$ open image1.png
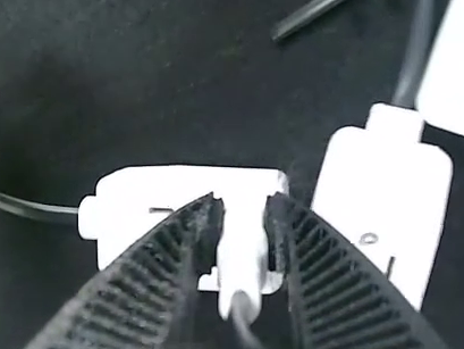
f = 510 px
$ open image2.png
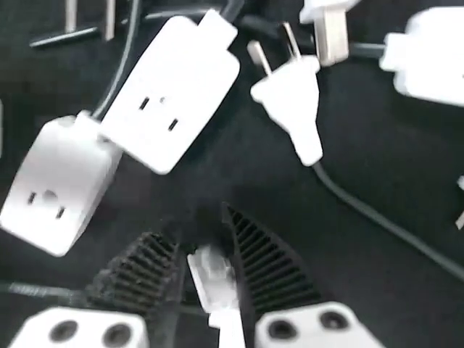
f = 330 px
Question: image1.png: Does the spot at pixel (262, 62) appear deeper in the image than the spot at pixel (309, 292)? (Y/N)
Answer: Y

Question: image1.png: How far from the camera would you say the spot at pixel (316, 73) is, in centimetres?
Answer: About 13.8 cm from the camera.

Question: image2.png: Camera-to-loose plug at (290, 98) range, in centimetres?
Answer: Estimated at 12.4 cm.

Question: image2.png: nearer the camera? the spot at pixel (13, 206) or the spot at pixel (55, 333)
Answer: Should be the spot at pixel (55, 333).

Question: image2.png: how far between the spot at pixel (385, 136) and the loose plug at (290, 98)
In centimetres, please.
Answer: Roughly 4.7 cm.

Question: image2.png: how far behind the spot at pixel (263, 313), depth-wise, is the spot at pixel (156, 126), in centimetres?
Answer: 3.5 cm, approximately.

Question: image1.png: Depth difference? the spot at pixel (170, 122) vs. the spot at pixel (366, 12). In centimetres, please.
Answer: The spot at pixel (170, 122) sits 2.2 cm further back.

